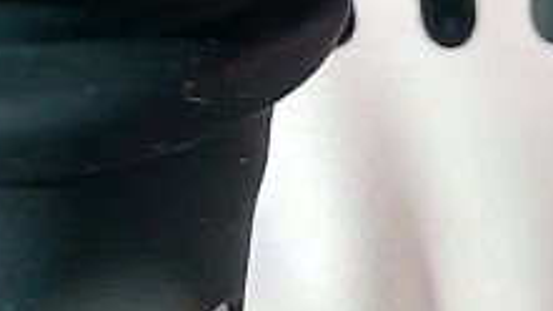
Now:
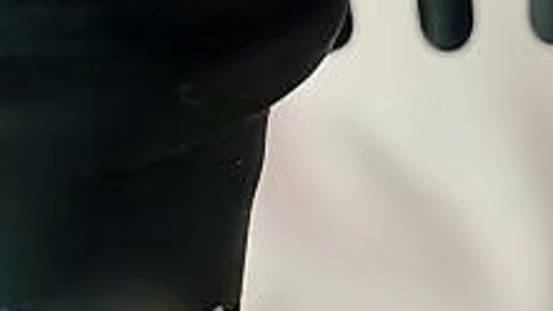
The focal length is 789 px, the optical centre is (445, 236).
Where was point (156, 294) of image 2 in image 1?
on the gripper
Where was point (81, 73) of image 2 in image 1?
on the gripper
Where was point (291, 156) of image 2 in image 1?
hidden
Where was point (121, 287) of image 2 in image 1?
on the gripper
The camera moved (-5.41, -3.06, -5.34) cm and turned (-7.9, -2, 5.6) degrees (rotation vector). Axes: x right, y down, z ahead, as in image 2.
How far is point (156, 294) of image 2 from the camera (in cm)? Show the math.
Match in image 1: it moves with the camera, so can't triangulate
Estimated depth ≈ 5.6 cm
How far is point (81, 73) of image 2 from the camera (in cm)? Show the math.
Match in image 1: it moves with the camera, so can't triangulate
Estimated depth ≈ 4.5 cm
